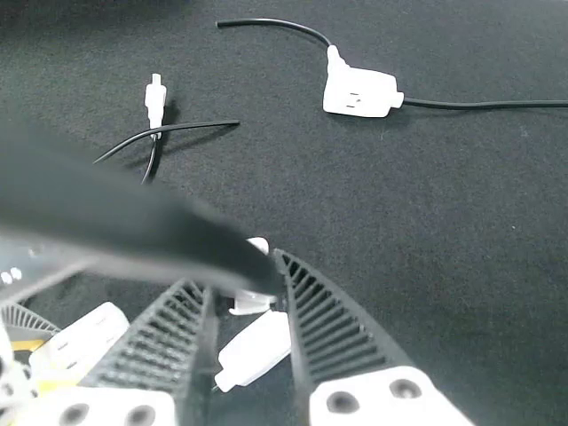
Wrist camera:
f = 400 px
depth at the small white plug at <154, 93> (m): 0.31
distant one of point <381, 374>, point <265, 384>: point <265, 384>
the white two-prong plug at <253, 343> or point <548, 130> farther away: point <548, 130>
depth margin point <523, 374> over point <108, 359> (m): 0.13
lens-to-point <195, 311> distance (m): 0.10
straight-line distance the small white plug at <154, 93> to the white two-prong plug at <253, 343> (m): 0.20
